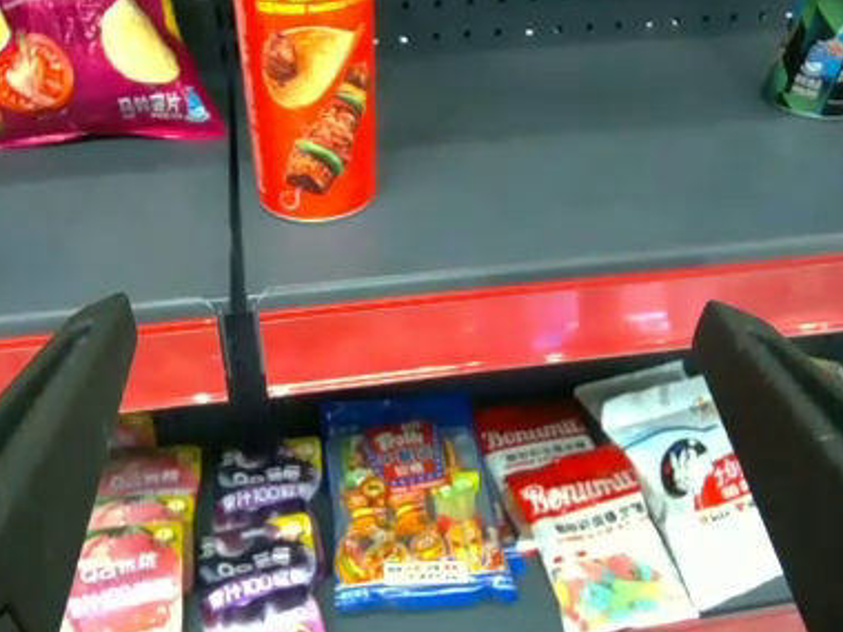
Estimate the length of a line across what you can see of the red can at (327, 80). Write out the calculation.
Real size ~ 6.2 cm
Edge pixels: (245, 84), (374, 79)
Size in pixels = sqrt((374 - 245)**2 + (84 - 79)**2) = 129 px
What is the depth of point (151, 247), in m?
0.368
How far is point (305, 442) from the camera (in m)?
0.754
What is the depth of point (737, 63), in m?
0.545
